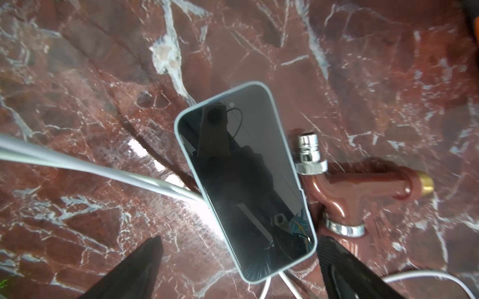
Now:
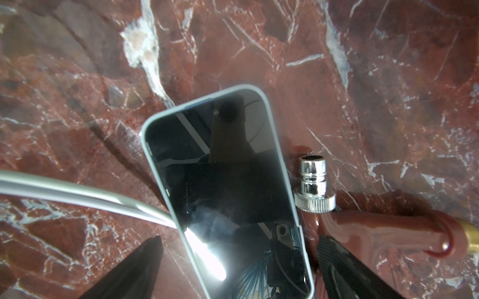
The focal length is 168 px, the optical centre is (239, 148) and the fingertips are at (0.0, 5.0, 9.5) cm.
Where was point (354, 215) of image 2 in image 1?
[342, 176]
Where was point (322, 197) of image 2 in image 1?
[316, 162]
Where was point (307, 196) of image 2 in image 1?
[305, 163]
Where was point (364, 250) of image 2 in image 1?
[352, 202]
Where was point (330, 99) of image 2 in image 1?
[316, 88]
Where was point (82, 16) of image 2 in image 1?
[117, 36]
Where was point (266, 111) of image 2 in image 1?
[269, 100]
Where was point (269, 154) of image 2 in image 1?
[274, 134]
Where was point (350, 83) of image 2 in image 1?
[329, 75]
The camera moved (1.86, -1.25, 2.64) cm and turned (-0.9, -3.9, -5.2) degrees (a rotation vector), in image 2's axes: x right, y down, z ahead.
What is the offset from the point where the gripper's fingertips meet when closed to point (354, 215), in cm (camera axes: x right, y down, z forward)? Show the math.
Same point in image 1: (342, 176)
Lens distortion: small
Without the rotation = (342, 176) rotated by (0.9, 3.9, 5.2) degrees = (355, 185)
Shift in y = 185 - 215 = -30 px
Pixels from centre = 185 - 148 = 37 px
Depth = (focal length * move down - pixels from centre * move ahead) / shift = (168 * (-1.25) - 37 * 2.64) / (-30) = (-210 - 97.68) / (-30) = -307.68 / (-30) = 10.3 cm
Right of the camera ≈ 7.1 cm
Down from the camera ≈ 3.9 cm
Offset = (right, down, depth) - fingertips = (7.1, 3.9, 10.3) - (0.0, 5.0, 9.5) = (7.1, -1.1, 0.8) cm
Between the fingers? no
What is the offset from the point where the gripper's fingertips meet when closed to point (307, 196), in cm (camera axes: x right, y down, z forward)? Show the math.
Same point in image 1: (305, 163)
Lens distortion: small, but non-square pixels can throw off triangulation
Depth by eye ≈ 10.0 cm
Right of the camera ≈ 4.1 cm
Down from the camera ≈ 2.7 cm
Offset = (right, down, depth) - fingertips = (4.1, 2.7, 10.0) - (0.0, 5.0, 9.5) = (4.1, -2.3, 0.5) cm
Between the fingers? no
